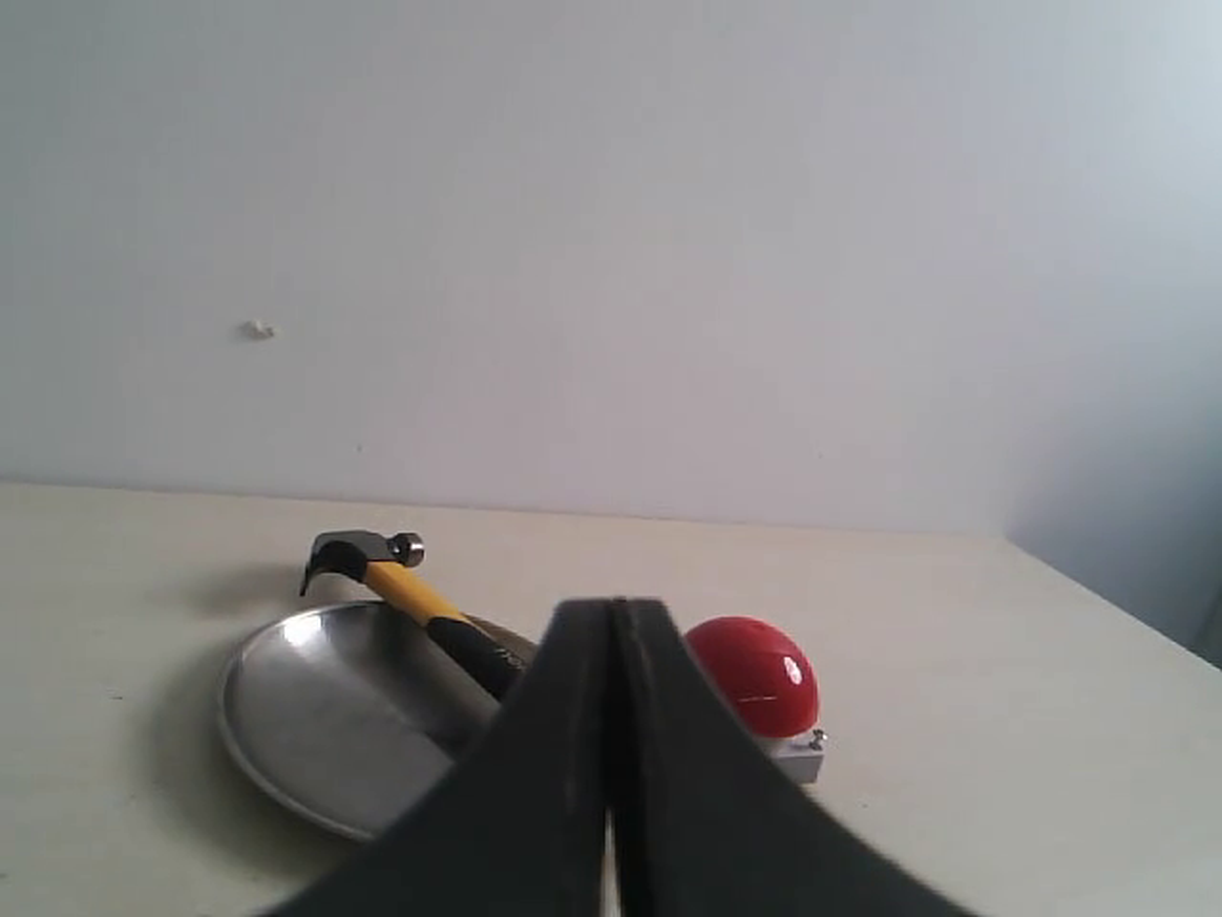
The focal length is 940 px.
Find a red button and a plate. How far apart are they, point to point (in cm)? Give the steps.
Red button: at (757, 667), depth ~ 52.4 cm
Plate: at (346, 715), depth ~ 48.5 cm
Offset across the image ~ 21.8 cm
Depth offset = 52.4 - 48.5 = 3.9 cm
Total distance = sqrt(offset across the image**2 + depth offset**2) = sqrt(21.8**2 + 3.9**2) = 22.1 cm
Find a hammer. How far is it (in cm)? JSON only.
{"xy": [371, 558], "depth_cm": 57.5}
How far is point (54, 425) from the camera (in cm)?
60.8
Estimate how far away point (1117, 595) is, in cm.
126.1
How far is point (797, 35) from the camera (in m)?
0.717
